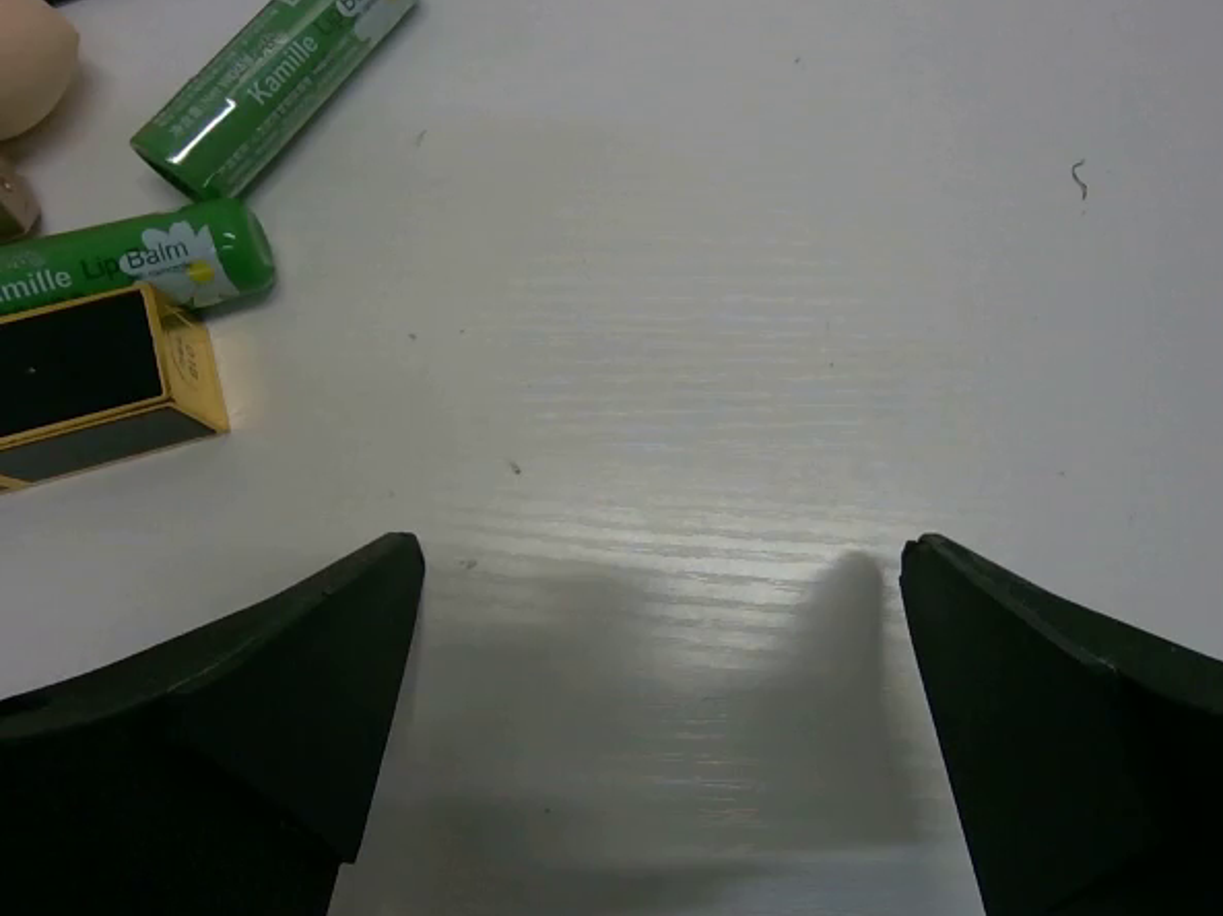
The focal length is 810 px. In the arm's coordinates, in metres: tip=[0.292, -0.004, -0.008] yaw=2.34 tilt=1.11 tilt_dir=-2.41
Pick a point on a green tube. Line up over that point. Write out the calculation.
Green tube: at (227, 124)
Spot straight below the gripper: (656, 562)
Gap right in the image ≈ -0.083 m
Gap up in the image ≈ 0.080 m
Image right, in the arm's axes = (cos(yaw), sin(yaw)) = (cos(2.34), sin(2.34)) = (-0.696, 0.718)
Image up, in the arm's axes = (-sin(yaw), cos(yaw)) = (-0.718, -0.696)
Move = gap right * image right + gap up * image up = -0.083 * (-0.696, 0.718) + 0.080 * (-0.718, -0.696) = (0.000, -0.115) m
Target = tip + move = (0.292, -0.004) + (0.000, -0.115) = (0.292, -0.119) m
Length of the move = sqrt(0.000^2 + (-0.115)^2) = 0.115 m
Lined up to begin with (within 0.02 m)? 0.115 >= 0.02, so no
